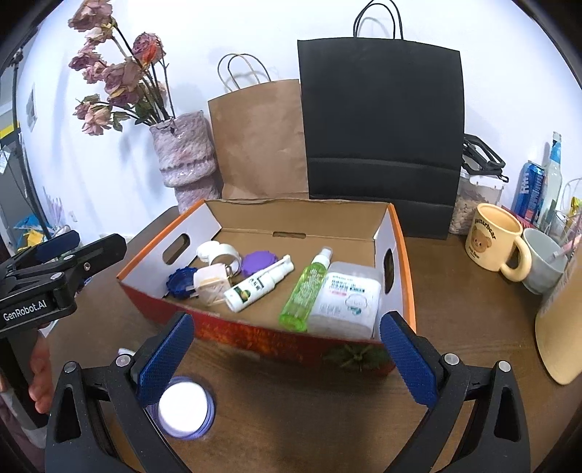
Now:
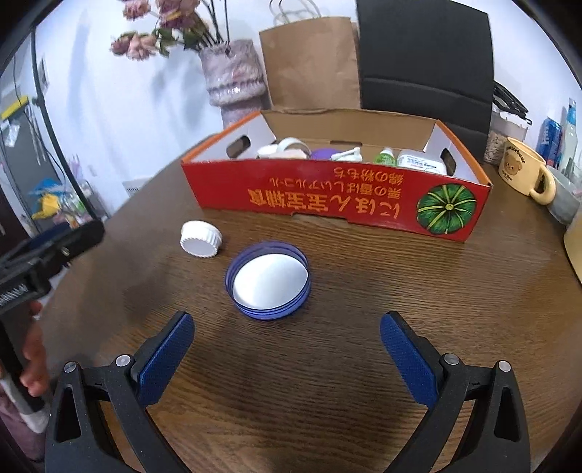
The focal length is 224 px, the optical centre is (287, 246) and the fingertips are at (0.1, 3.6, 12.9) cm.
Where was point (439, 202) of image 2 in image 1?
[343, 355]
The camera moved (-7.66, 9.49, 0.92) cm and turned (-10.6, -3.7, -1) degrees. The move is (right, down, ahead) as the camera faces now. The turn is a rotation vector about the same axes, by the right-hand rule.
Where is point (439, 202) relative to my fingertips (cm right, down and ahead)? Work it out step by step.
Match in image 1: (343, 355)
Lens distortion: too large to triangulate
Estimated depth ~ 15.9 cm
Right of the camera ~ 13.2 cm
Down from the camera ~ -3.8 cm
Offset = (right, down, depth) - fingertips = (13.2, -3.8, 15.9) - (0.1, 3.6, 12.9) = (13.1, -7.4, 3.0) cm
Between the fingers? no
